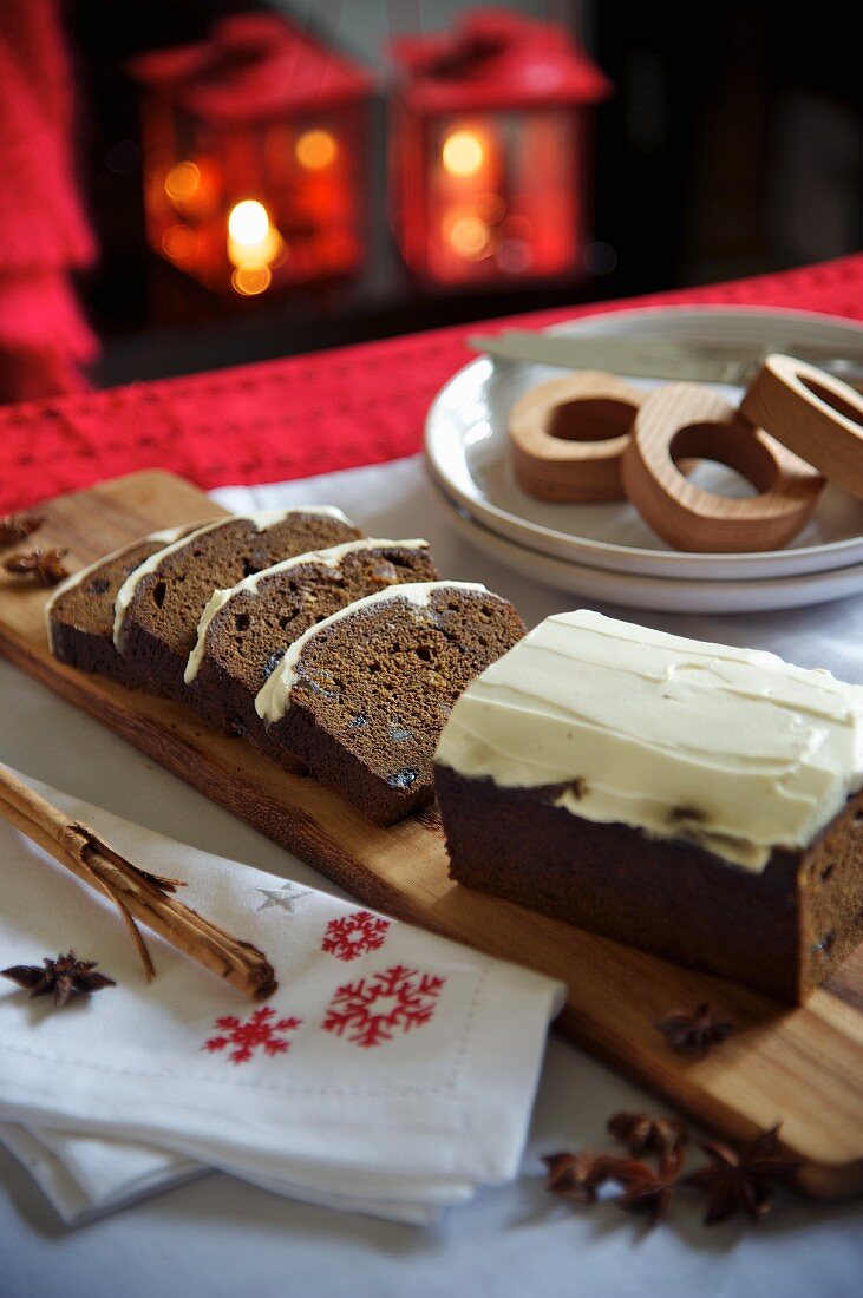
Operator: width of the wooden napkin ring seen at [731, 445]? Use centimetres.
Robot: Something like 6.9 cm.
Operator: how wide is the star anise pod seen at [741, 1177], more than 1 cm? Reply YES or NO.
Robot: YES
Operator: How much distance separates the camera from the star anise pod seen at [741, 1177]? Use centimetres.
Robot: I'd estimate 54.5 cm.
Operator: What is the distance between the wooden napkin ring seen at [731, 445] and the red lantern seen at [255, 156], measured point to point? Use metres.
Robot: Around 0.827 m, point to point.
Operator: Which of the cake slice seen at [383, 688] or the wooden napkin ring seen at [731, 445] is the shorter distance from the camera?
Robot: The cake slice, by the look of it.
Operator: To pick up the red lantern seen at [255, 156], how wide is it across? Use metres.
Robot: Somewhere near 0.163 m.
